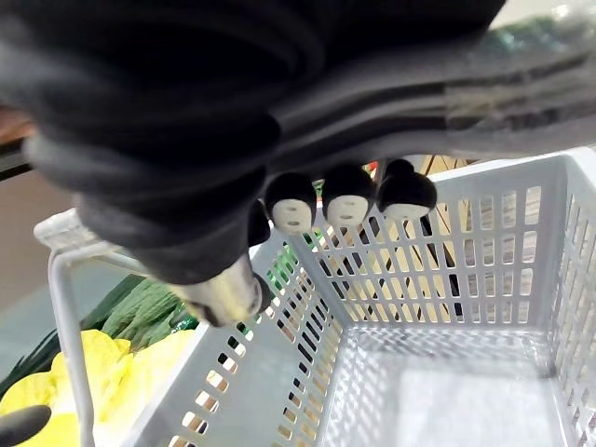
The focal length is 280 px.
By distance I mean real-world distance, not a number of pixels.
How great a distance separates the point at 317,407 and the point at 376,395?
0.066 m

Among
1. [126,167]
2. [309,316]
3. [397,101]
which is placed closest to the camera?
[126,167]

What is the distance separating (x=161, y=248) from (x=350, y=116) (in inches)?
2.29

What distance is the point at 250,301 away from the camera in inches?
3.85

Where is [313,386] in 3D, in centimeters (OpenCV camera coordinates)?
(2.5, 16.7, 31.0)

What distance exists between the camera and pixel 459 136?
0.072m

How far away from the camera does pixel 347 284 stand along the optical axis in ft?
1.073

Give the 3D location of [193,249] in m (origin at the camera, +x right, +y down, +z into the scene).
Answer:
(-0.022, 0.003, 0.062)

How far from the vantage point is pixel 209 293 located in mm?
78

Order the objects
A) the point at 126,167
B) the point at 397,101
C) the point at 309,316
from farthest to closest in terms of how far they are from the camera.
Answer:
1. the point at 309,316
2. the point at 397,101
3. the point at 126,167

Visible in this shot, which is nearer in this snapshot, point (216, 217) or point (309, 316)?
point (216, 217)

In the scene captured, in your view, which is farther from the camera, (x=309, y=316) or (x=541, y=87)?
(x=309, y=316)

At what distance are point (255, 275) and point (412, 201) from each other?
60 millimetres

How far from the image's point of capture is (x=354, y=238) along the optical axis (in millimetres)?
307

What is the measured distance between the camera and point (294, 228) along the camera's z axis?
11.5 cm

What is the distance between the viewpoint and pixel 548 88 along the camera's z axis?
2.37 inches

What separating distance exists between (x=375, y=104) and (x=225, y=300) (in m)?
0.068

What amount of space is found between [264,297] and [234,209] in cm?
6.6

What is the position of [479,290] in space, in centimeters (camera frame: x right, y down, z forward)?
(17.8, 5.2, 26.6)

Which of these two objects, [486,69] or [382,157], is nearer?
[486,69]

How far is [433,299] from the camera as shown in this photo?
293mm

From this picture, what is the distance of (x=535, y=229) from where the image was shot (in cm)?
20.8

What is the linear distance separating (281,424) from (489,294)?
232 millimetres
